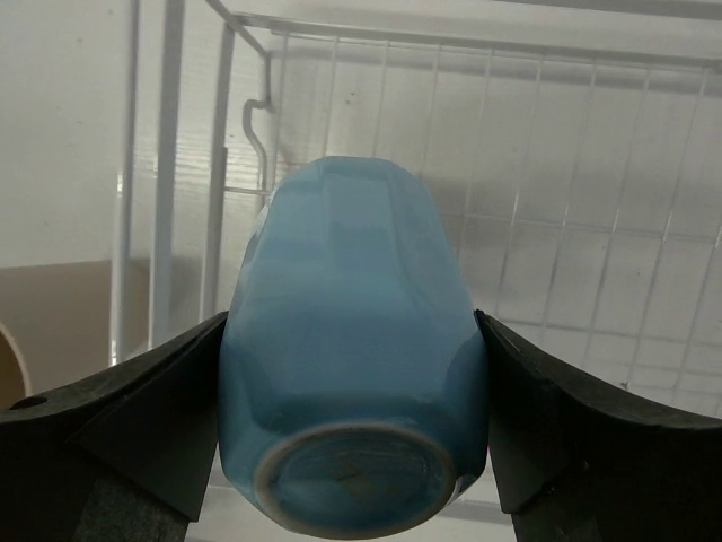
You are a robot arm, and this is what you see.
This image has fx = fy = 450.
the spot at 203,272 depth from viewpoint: 29.0 centimetres.
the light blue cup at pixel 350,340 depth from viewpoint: 9.7 centimetres.
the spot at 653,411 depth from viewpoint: 7.0 centimetres.
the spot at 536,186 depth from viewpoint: 27.0 centimetres.
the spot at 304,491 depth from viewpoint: 10.2 centimetres.
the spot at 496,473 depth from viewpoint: 12.1 centimetres.
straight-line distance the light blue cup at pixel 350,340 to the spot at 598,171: 23.3 centimetres.
